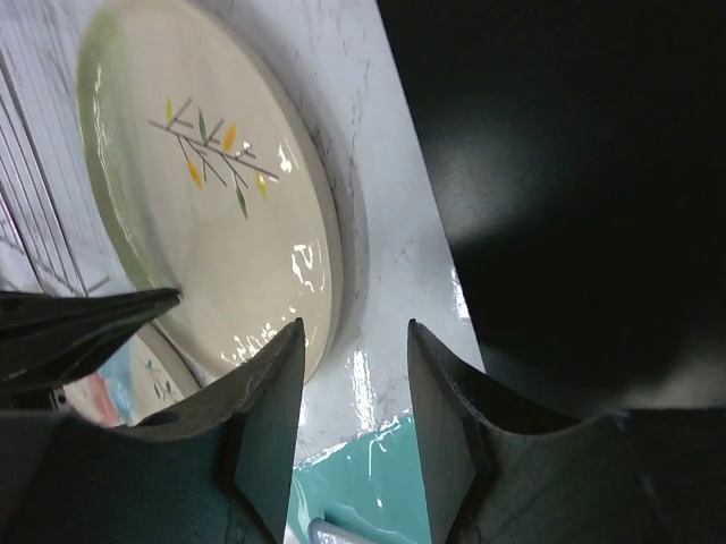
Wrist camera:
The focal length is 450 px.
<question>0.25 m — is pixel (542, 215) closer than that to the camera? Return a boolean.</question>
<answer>True</answer>
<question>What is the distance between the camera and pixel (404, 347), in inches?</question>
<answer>7.4 in</answer>
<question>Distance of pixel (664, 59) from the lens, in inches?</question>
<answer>3.7 in</answer>
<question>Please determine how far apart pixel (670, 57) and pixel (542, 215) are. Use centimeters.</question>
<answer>4.5 cm</answer>
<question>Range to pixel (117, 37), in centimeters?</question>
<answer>22.7 cm</answer>
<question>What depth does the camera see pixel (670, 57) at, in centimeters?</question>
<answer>9.4 cm</answer>
